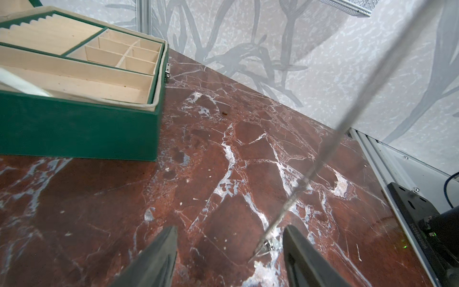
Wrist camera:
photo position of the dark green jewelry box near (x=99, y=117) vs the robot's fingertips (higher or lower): higher
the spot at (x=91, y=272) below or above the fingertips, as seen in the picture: below
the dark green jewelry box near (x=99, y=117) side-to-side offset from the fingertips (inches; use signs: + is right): -4.2
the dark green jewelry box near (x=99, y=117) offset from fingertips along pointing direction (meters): 0.066
